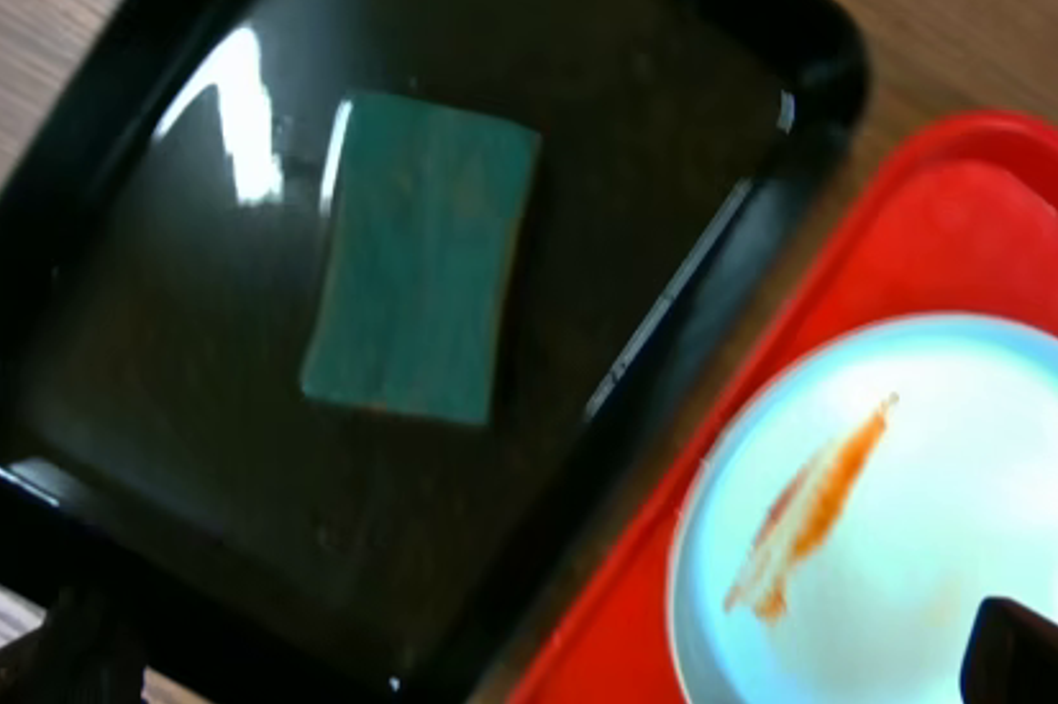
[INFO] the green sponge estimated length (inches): 3
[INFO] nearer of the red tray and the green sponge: green sponge
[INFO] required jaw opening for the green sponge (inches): 2
